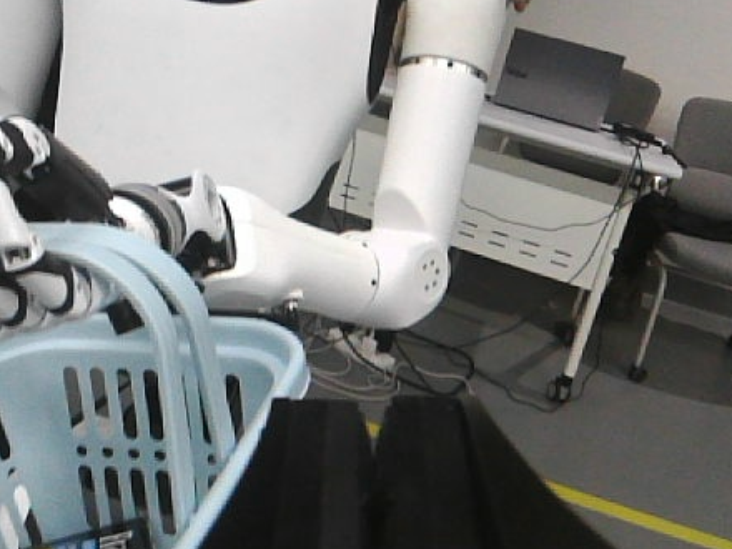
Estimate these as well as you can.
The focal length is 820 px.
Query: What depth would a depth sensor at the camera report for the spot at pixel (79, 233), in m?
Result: 0.34
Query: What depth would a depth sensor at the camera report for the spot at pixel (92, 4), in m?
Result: 0.73
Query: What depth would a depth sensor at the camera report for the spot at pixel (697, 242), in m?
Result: 2.83
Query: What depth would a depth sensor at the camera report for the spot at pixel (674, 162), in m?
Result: 2.29
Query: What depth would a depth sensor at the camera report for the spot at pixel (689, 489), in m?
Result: 2.20
